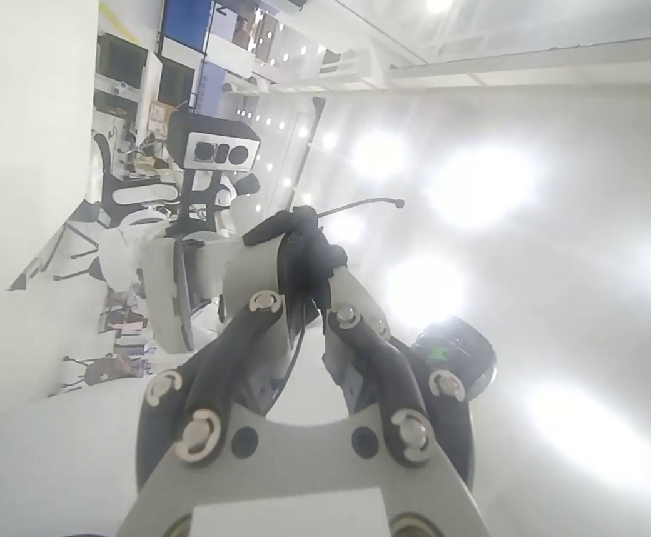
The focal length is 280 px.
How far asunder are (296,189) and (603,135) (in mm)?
5291

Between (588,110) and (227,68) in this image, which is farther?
(227,68)

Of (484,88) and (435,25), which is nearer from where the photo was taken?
(484,88)

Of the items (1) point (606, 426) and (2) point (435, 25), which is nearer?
(1) point (606, 426)

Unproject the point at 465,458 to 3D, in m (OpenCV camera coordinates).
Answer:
(0.031, 0.042, 0.068)

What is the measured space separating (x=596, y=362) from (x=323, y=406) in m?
3.703

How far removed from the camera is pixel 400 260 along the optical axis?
4.660 meters

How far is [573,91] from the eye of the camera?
118.95 inches

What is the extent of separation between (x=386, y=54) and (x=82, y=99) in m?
5.762

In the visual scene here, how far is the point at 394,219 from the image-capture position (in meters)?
4.766

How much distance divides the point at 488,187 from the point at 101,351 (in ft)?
18.046

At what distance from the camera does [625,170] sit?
273.0 centimetres

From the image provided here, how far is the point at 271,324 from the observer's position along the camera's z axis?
9.4 centimetres

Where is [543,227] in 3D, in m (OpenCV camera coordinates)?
(2.411, -0.478, 3.201)

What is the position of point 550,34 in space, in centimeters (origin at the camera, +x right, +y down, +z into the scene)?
(258.2, -272.3, 311.1)

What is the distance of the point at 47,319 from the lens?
2.368 metres

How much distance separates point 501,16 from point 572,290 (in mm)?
3506

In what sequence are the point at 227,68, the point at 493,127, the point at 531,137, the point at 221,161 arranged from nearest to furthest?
the point at 221,161
the point at 531,137
the point at 493,127
the point at 227,68

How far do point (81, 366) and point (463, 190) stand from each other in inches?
209.49

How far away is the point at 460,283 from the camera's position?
154.65 inches

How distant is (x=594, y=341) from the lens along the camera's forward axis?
2.956 meters

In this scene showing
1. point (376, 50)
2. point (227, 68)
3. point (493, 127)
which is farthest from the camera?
point (227, 68)

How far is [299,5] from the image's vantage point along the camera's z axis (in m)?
4.083
